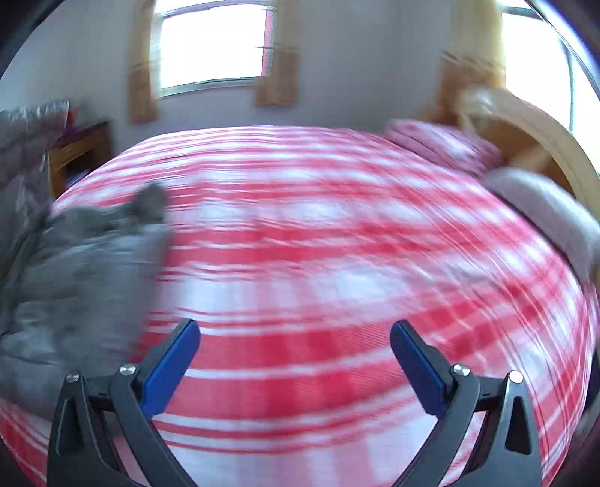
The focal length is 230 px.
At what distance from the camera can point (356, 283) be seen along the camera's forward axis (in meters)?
0.235

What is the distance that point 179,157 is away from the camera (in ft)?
2.014

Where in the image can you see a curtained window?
(210, 45)

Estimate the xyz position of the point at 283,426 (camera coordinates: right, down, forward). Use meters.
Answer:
(-0.006, 0.114, 0.125)

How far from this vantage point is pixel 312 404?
0.453 ft

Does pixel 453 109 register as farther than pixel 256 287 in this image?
Yes

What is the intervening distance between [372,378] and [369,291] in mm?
95

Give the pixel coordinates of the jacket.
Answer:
[83, 255]

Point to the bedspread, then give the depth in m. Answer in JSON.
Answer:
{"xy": [319, 244], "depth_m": 0.286}

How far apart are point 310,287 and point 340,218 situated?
153mm

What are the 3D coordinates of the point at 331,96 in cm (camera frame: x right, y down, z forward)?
(35.7, -148.4, 174.3)

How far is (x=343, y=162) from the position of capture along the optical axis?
59.4cm

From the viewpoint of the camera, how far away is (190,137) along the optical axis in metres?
0.906

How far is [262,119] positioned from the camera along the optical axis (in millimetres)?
1859

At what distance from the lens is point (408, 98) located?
165.2 cm

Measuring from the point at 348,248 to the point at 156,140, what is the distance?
1.193 m

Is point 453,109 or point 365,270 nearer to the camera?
point 365,270

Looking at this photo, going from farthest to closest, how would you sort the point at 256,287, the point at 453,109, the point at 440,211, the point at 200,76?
the point at 200,76
the point at 453,109
the point at 440,211
the point at 256,287

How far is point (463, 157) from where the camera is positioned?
739mm

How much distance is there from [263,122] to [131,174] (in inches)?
67.23
